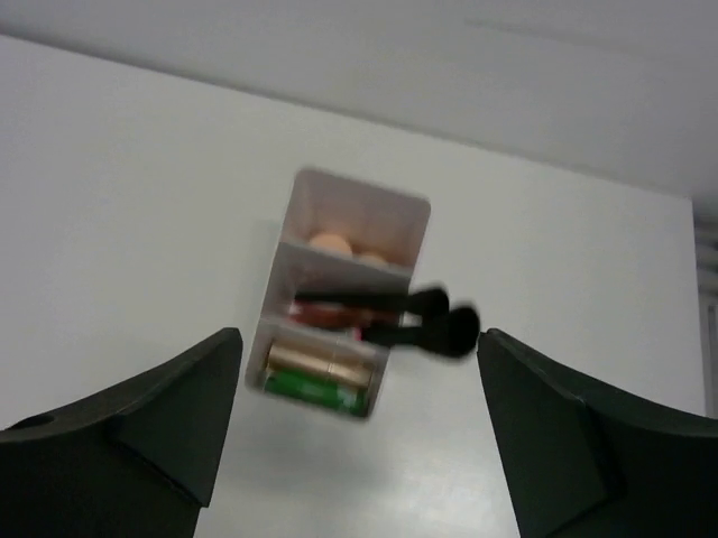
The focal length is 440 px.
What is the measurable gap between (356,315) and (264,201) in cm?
18.6

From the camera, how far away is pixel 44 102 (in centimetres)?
45.2

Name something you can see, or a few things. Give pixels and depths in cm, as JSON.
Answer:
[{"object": "green tube", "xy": [314, 388], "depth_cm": 31.5}, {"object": "pencils", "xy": [325, 317], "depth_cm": 32.2}, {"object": "gold tube", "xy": [318, 359], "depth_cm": 31.6}, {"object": "white box", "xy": [359, 202], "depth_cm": 31.1}]

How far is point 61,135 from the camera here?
17.31 inches

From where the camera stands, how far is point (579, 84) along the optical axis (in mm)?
386

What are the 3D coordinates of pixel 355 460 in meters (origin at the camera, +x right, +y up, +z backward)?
(-0.010, -0.149, -0.352)

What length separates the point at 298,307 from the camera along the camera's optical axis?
1.217 ft

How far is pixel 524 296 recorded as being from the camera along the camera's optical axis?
0.41 meters

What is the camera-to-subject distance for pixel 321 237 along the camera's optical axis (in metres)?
0.37

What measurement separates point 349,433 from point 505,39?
1.144 feet

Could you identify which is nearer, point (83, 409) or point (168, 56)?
point (83, 409)

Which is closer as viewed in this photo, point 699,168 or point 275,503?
point 275,503

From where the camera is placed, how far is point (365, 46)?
40.0cm

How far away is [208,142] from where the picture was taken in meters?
0.45

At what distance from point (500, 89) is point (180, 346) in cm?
37.0

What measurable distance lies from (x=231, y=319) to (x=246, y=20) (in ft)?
0.90

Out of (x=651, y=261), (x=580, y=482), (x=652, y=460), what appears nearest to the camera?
(x=652, y=460)

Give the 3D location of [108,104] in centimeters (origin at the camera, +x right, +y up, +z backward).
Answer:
(-27.1, 17.8, -45.6)
